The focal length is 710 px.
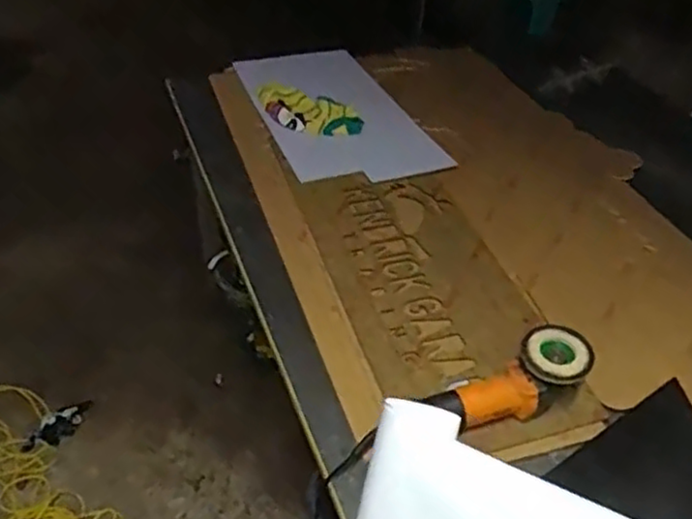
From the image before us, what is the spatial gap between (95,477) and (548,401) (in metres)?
1.277

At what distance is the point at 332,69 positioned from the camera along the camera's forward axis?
1812mm

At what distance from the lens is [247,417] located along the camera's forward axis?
191.6 centimetres

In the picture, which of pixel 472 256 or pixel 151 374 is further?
pixel 151 374

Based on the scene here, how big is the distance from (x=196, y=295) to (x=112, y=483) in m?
0.598

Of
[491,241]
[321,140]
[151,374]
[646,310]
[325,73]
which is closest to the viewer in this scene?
[646,310]

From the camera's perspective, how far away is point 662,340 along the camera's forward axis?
3.699 ft

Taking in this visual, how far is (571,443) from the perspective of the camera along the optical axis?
99.2cm

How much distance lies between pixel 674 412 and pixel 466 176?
0.662 m

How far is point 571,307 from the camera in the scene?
1197 millimetres

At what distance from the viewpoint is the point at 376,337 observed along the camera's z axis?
1136 mm

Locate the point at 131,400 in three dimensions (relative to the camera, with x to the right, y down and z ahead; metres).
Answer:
(-0.597, 0.392, 1.999)

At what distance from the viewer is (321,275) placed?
4.139 ft

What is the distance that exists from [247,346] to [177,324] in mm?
258

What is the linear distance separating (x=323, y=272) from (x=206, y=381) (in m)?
0.891

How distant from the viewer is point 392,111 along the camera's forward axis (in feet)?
5.509

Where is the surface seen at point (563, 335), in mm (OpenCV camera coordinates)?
(308, 107, 989)

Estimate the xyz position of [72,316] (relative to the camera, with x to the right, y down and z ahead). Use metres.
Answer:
(-0.843, 0.174, 2.221)

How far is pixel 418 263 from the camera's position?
1.267 metres

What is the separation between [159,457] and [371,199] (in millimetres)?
942

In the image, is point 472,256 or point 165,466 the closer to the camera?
point 472,256

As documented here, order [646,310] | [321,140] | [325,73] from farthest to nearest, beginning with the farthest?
[325,73] → [321,140] → [646,310]

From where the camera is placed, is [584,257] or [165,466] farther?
[165,466]
